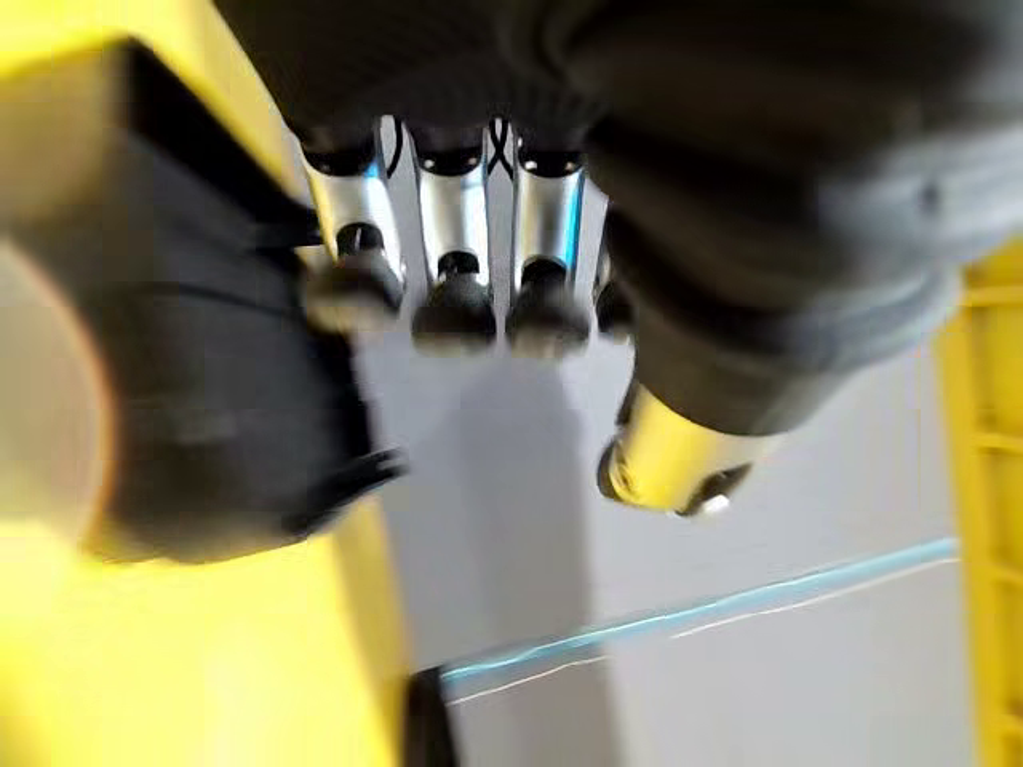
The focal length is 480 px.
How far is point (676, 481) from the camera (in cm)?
8.3
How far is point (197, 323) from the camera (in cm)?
12.8
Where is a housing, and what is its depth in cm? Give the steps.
Location: (194, 368)
Edges: (111, 43), (258, 550)
Span in the image = √((258 - 111)² + (550 - 43)²) = 528 px
True span ≈ 14.0 cm
Depth = focal length · true span / span in the image = 480 · 14.0 / 528 = 12.7 cm
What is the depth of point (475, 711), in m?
0.708
